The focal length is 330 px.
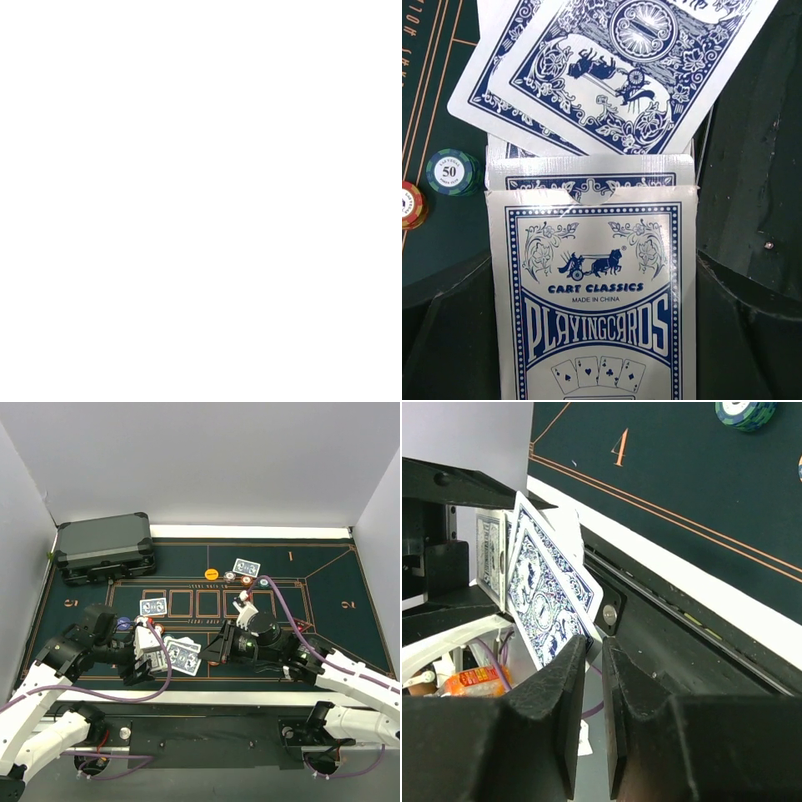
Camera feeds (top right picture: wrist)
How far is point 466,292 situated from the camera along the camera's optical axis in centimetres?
8.6

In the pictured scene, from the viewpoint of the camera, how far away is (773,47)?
1.046 ft

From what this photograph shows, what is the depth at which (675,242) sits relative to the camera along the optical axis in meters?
0.102

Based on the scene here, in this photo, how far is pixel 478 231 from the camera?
12.21 inches

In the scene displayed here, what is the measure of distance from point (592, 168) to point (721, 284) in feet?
0.166

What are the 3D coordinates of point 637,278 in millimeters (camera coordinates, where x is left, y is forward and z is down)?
(-10, 92, 22)

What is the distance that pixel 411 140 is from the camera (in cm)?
31.2

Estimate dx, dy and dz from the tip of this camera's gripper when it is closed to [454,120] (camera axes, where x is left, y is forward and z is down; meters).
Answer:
(0.138, 0.164, -0.094)

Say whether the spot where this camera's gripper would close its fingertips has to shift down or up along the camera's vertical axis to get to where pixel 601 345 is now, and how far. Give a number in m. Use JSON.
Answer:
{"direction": "down", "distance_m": 0.027}

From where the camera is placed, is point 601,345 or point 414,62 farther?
point 414,62

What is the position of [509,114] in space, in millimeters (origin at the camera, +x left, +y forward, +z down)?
(28, 102, -26)

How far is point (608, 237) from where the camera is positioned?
0.334ft

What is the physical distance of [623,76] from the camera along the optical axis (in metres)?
0.101

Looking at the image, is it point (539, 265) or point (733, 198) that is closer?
point (539, 265)

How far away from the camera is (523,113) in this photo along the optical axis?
0.102 meters

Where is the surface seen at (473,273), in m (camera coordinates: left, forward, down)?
(0.037, 0.094, 0.021)

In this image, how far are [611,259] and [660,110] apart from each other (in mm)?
49

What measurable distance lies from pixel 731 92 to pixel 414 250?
0.341m

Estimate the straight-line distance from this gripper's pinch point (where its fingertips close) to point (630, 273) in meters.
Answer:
0.050

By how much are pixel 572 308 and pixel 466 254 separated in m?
0.239

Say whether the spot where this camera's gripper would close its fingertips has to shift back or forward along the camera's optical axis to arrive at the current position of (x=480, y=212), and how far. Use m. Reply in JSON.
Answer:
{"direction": "forward", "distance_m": 0.161}

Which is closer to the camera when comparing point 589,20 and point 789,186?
point 589,20

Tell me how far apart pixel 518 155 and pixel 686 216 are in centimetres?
5.6

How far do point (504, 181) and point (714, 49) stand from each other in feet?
0.254

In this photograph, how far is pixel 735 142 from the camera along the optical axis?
31.7 cm
